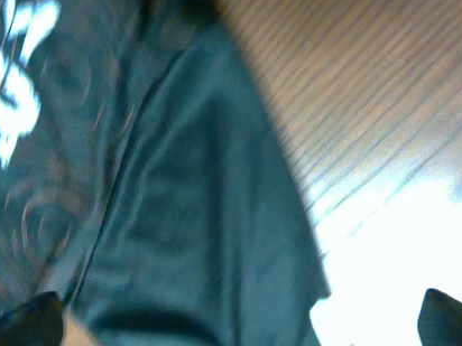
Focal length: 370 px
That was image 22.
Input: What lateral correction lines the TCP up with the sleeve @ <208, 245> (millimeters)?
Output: Left by 18mm.
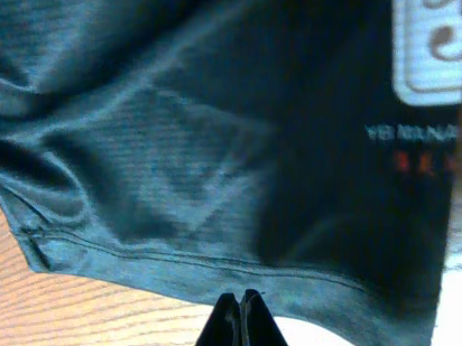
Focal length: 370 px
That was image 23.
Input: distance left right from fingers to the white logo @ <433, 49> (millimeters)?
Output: Right by 40mm.
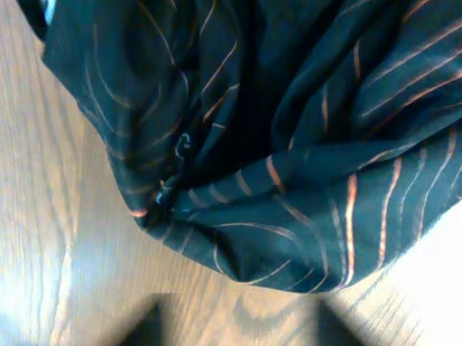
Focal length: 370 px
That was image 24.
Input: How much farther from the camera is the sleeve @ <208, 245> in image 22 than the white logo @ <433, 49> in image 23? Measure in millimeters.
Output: 140mm.
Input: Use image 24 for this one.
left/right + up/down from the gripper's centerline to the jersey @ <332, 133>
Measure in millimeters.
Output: Right by 36mm and up by 32mm.
